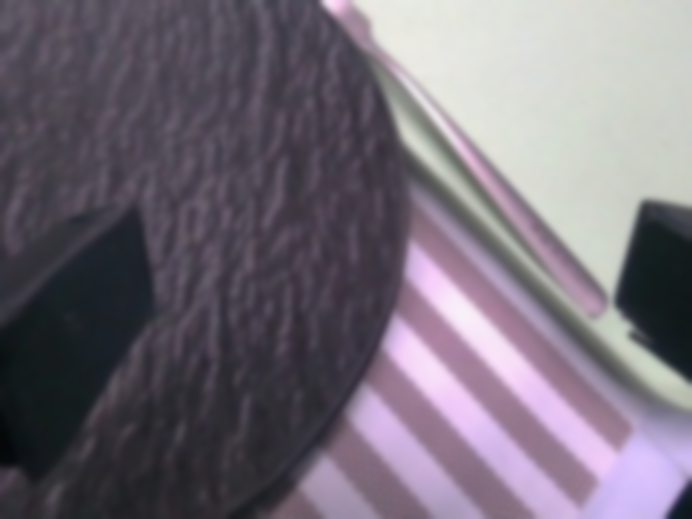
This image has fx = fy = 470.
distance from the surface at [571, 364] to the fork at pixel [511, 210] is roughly 5.6 cm
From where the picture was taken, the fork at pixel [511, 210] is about 16.5 cm away.
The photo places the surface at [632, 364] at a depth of 14.8 cm.
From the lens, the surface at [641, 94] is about 19.9 cm away.
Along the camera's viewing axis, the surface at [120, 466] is 11.0 cm out.
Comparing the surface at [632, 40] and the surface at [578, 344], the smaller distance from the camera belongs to the surface at [578, 344].
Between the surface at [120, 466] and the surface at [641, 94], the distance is 23.4 cm.
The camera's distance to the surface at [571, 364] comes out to 15.4 cm.
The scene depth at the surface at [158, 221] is 13.8 cm.
